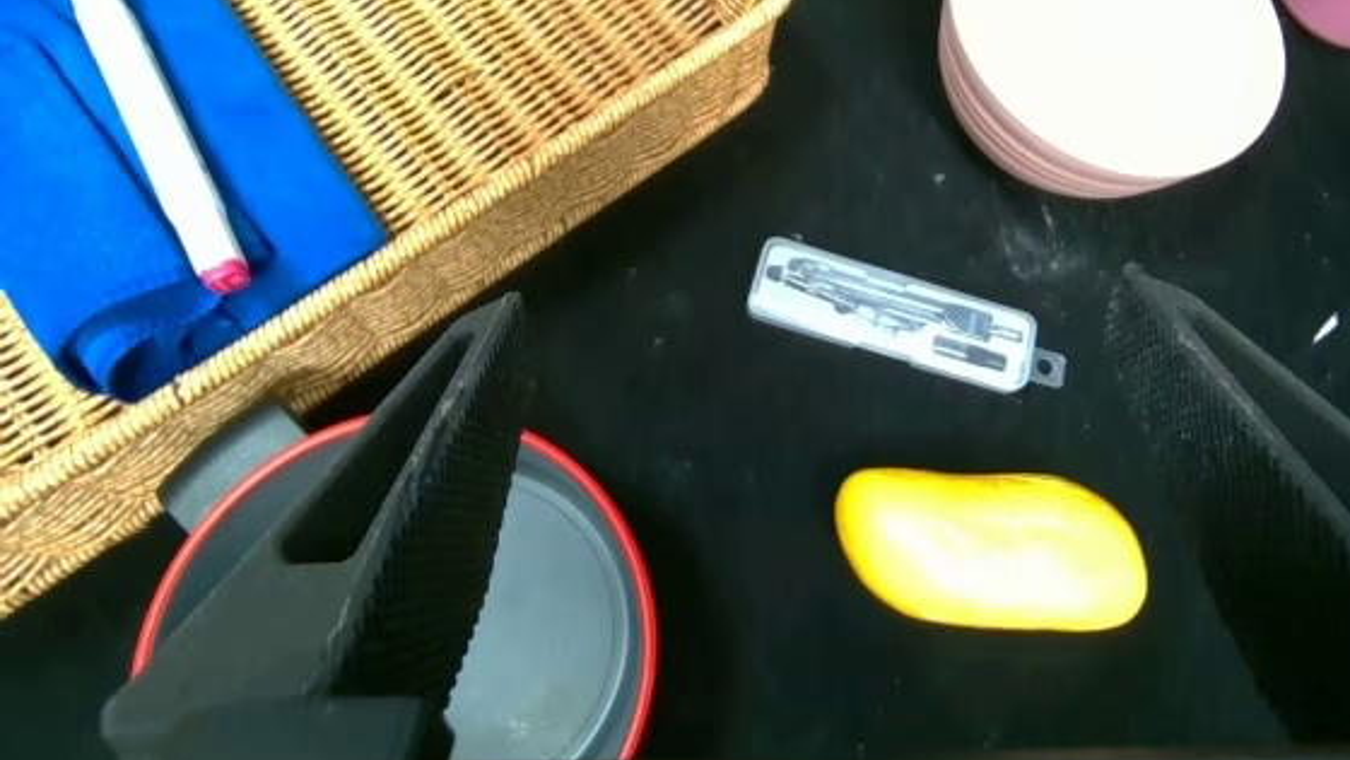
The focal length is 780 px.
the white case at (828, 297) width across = 3.5 centimetres
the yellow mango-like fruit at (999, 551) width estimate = 5.4 centimetres
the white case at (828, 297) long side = 14.6 centimetres
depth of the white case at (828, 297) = 33.6 centimetres
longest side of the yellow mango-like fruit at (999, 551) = 11.2 centimetres
